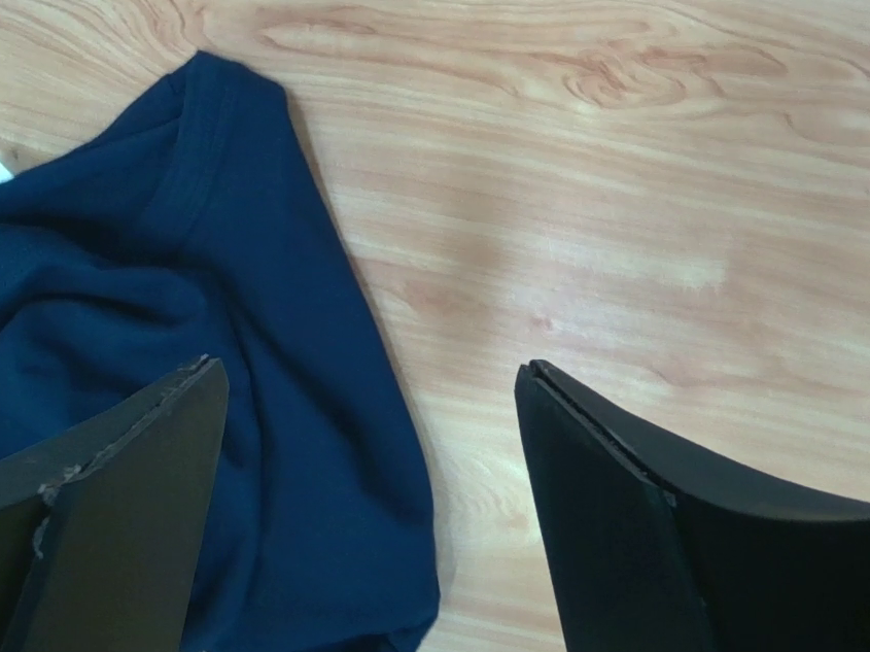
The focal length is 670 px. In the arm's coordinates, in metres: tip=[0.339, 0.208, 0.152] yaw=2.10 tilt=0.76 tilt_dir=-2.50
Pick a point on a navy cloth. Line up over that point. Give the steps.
Navy cloth: at (142, 259)
Where the gripper would land: (408, 295)
Gap right in the picture ~ -0.114 m
Gap up in the picture ~ 0.017 m
Picture right, in the arm's axes = (cos(yaw), sin(yaw)) = (cos(2.10), sin(2.10)) = (-0.505, 0.863)
Picture up, in the arm's axes = (-sin(yaw), cos(yaw)) = (-0.863, -0.505)
Move = gap right * picture right + gap up * picture up = -0.114 * (-0.505, 0.863) + 0.017 * (-0.863, -0.505) = (0.043, -0.107) m
Goal = tip + move = (0.339, 0.208) + (0.043, -0.107) = (0.382, 0.101) m
Length of the move = sqrt(0.043**2 + (-0.107)**2) = 0.115 m
Lined up before the move (within 0.02 m)? 0.115 >= 0.02, so no
